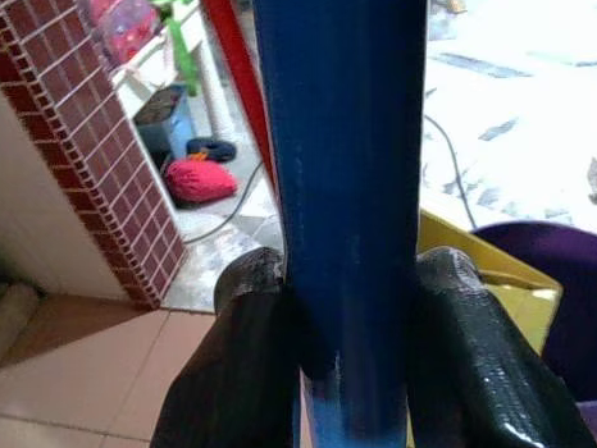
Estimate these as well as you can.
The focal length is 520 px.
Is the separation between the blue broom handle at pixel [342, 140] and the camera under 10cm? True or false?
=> True.
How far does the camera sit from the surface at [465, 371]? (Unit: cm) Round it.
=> Around 7cm.
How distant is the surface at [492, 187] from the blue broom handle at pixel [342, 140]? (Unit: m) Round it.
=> Around 1.25m.
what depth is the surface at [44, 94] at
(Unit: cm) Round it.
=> Around 81cm.
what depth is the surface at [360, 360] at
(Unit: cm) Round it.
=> Around 8cm.
